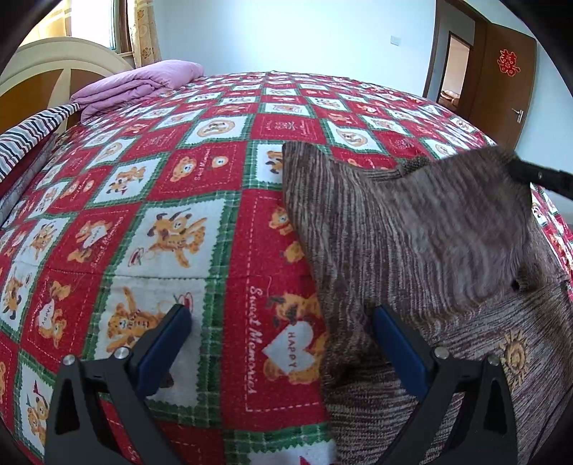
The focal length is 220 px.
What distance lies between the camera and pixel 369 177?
0.202m

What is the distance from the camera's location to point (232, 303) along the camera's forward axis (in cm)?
11.3

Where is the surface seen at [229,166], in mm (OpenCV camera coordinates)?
(-50, -76, 201)

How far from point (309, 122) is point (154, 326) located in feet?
1.034

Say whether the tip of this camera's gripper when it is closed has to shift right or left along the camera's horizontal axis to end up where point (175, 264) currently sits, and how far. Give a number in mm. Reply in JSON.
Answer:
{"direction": "left", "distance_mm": 66}

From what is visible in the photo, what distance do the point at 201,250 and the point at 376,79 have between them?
2183 mm

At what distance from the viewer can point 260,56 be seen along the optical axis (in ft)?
4.169

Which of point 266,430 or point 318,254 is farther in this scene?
point 318,254

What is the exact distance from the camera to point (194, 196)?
17.2 centimetres

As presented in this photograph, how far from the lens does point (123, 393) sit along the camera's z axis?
1.59 inches

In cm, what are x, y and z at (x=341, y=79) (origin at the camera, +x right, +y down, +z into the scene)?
(28.1, -75.5, 77.0)

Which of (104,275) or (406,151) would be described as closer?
(104,275)

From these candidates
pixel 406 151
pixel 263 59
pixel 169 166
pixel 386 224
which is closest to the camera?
pixel 386 224

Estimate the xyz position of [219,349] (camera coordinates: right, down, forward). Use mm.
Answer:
(-30, 52, 96)

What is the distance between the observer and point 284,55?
1.285 m

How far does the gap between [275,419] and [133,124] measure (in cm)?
51.3

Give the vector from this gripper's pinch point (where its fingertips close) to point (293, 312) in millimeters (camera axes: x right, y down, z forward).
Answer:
(7, 1, -20)

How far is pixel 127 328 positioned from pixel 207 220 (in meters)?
0.094

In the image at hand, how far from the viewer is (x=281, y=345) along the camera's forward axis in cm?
9.9

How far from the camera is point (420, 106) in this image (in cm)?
59.0

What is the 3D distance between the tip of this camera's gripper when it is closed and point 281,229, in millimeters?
48

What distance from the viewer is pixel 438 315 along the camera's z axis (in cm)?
10.5

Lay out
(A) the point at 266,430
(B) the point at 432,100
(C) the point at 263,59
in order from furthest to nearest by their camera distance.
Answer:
(B) the point at 432,100 > (C) the point at 263,59 > (A) the point at 266,430

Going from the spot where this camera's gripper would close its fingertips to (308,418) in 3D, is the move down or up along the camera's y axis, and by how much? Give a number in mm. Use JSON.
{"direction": "down", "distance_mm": 44}

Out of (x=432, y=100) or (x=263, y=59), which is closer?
(x=263, y=59)

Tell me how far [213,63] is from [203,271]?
75.91 inches

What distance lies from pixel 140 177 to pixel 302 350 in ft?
0.755
